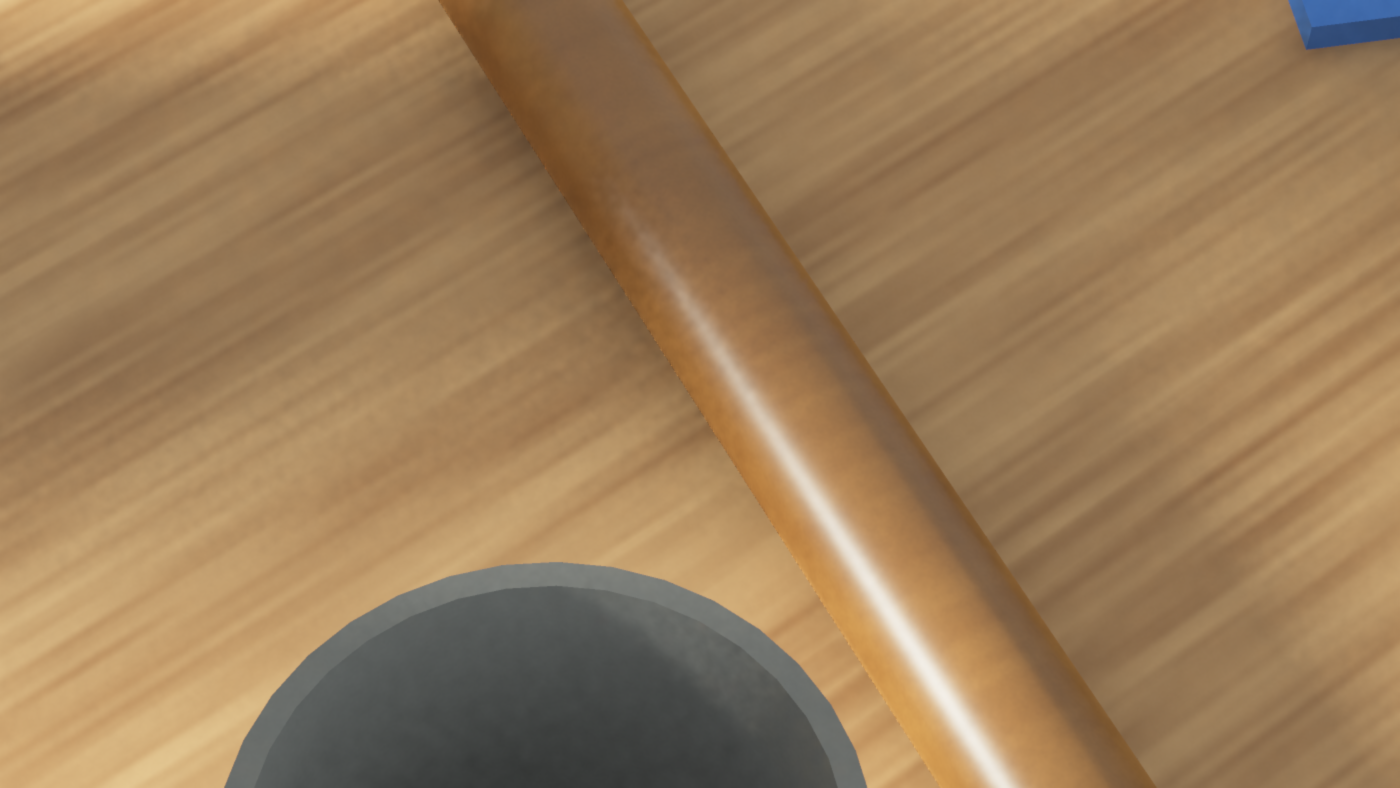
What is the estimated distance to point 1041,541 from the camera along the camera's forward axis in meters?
0.488

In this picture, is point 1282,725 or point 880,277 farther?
point 880,277

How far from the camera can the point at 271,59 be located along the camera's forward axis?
0.539 metres

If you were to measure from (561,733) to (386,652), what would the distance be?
3.1 centimetres

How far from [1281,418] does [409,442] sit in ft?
0.437

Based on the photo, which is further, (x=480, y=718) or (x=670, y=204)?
(x=670, y=204)

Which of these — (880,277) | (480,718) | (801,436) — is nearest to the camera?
(480,718)

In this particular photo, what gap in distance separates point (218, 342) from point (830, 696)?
0.112 metres

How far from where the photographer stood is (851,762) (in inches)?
13.35

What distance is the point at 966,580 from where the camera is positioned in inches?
17.89

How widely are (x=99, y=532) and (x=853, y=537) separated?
114 millimetres

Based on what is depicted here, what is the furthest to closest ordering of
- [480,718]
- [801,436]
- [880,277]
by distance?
[880,277] → [801,436] → [480,718]

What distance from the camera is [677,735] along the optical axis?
36.7 cm

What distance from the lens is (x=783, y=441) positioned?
1.542ft

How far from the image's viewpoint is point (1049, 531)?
48.9 centimetres

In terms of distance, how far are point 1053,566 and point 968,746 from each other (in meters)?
0.050

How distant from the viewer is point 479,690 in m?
0.364

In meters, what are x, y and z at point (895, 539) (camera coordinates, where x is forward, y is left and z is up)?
(0.458, -0.027, -0.020)

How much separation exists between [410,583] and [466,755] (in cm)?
11.2

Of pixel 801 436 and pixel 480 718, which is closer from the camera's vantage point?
pixel 480 718

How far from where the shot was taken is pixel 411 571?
1.587 ft

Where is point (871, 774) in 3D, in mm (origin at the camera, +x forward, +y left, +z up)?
(466, -24, -54)

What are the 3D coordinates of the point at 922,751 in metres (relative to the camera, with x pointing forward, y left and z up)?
(0.453, -0.031, -0.049)
